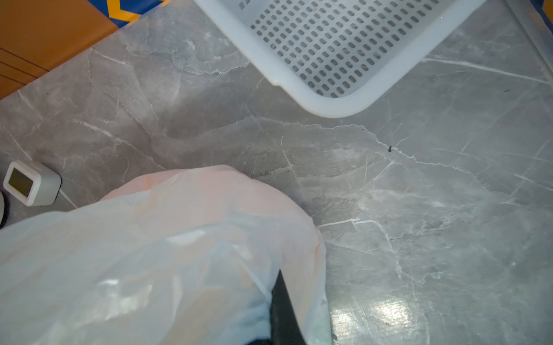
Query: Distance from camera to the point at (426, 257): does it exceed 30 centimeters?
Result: no
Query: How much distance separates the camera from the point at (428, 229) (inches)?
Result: 8.0 inches
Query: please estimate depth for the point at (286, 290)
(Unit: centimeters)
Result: 7.6 centimeters
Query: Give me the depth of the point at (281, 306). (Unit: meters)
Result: 0.068 meters
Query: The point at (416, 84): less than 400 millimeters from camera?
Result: yes
